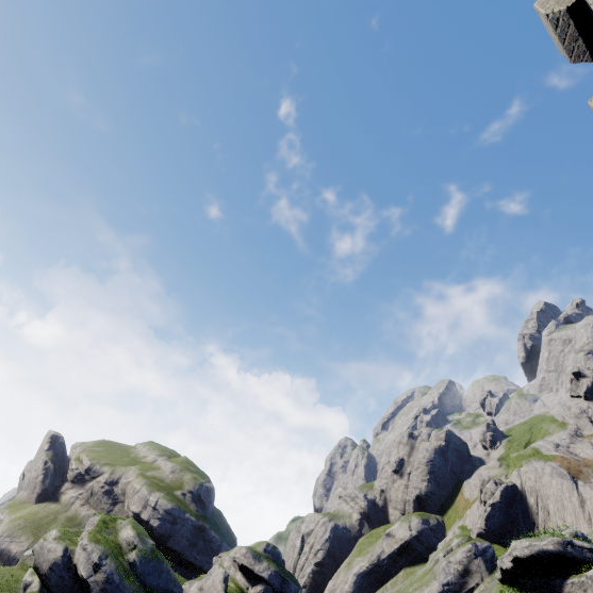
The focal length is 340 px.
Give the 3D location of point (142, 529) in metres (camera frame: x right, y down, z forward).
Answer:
(-15.82, 23.50, 34.37)

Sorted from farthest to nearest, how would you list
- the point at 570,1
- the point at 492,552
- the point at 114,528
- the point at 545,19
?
the point at 492,552, the point at 114,528, the point at 545,19, the point at 570,1

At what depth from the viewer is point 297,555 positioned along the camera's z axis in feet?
217

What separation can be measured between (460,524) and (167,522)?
159 ft

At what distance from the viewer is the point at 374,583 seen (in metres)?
57.8

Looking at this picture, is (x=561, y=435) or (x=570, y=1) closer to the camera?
(x=570, y=1)

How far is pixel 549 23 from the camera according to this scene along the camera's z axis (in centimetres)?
762

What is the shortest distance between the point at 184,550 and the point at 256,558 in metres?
19.4

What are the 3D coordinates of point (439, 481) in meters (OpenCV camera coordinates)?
(28.93, 37.89, 73.12)

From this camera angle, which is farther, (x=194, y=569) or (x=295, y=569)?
(x=295, y=569)

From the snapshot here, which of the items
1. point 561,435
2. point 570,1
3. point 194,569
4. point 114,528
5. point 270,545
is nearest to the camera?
point 570,1

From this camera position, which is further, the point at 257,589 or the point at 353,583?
the point at 353,583

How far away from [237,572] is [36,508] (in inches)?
1502

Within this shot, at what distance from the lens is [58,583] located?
28991 mm

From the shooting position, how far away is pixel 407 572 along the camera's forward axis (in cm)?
5753

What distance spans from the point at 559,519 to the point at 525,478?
262 inches

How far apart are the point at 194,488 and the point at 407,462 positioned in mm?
46696

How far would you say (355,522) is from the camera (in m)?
70.5

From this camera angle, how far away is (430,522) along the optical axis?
64424 mm

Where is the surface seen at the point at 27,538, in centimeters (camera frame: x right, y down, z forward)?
(-3865, 3433, 4751)

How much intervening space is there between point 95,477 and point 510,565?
60923mm

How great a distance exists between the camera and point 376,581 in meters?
58.0

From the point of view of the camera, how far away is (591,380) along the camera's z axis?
270 feet
